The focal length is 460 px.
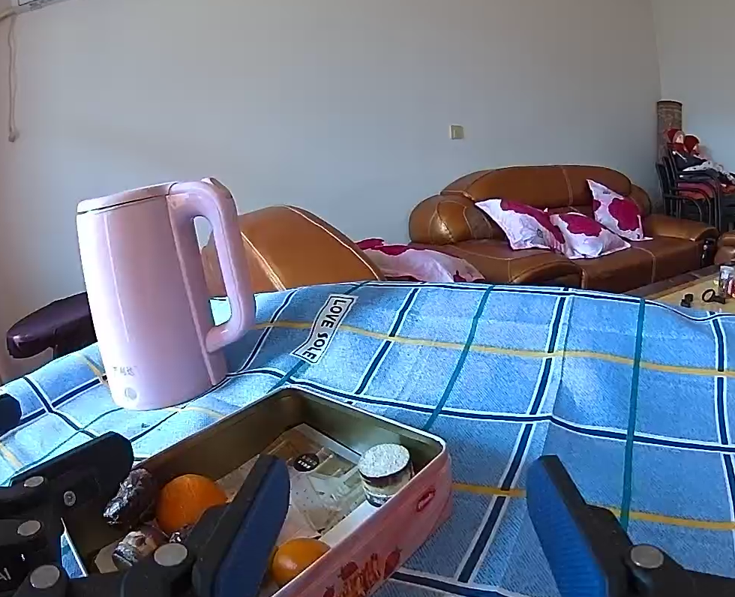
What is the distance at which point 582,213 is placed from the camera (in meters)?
2.66

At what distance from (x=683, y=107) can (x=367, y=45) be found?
308.2cm

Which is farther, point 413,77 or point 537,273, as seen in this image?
point 413,77

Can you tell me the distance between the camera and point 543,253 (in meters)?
2.08

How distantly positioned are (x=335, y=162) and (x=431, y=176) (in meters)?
0.61

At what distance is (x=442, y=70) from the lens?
257.9 centimetres

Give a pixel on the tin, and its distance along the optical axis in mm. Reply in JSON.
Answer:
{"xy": [340, 584], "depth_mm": 180}

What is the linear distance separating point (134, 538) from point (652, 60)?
4.89 meters

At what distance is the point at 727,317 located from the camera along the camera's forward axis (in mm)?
331

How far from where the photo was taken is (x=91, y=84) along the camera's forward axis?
1796 mm

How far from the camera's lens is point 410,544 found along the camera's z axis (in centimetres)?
21.9

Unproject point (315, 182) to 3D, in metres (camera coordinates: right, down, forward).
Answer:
(-0.283, -0.623, 2.413)

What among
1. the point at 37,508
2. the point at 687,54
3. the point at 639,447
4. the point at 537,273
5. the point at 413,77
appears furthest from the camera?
the point at 687,54

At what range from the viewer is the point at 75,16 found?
5.442ft

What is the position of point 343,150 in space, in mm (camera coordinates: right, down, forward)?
(-141, -813, 2437)

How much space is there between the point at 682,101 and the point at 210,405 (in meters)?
4.67

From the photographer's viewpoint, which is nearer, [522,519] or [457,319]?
[522,519]

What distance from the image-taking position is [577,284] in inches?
80.49
